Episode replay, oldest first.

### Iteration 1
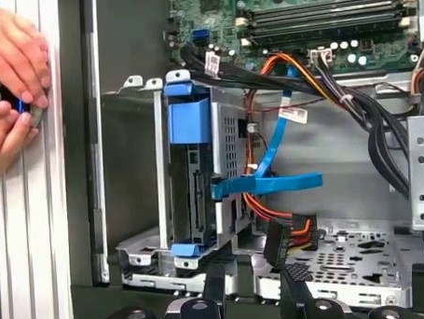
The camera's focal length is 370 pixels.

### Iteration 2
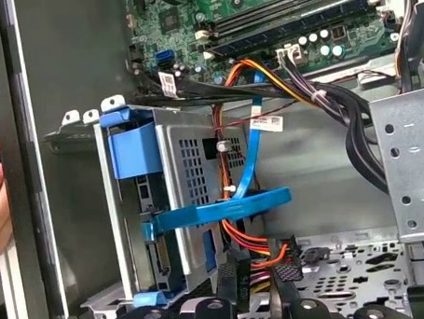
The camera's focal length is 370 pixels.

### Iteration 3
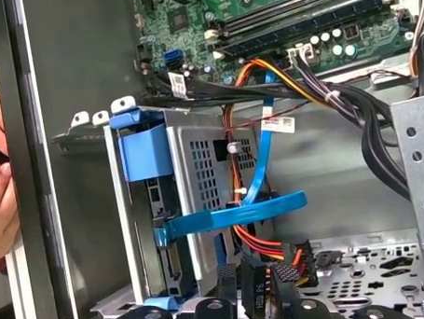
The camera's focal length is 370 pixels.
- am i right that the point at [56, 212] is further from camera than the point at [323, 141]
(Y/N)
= N
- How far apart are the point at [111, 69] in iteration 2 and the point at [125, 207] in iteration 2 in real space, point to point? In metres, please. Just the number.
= 0.165
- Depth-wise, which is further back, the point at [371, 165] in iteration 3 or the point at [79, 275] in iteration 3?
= point at [79, 275] in iteration 3
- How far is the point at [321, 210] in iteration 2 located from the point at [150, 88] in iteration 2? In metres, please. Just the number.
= 0.181
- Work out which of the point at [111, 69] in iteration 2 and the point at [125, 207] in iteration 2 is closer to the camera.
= point at [125, 207] in iteration 2
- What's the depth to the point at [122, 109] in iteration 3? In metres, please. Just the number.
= 0.214
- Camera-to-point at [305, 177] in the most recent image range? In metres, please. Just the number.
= 0.329
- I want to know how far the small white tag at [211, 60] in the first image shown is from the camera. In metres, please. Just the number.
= 0.305
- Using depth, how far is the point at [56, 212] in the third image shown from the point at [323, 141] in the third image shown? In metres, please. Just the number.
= 0.217
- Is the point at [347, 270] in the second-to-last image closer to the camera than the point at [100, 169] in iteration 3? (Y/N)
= Y
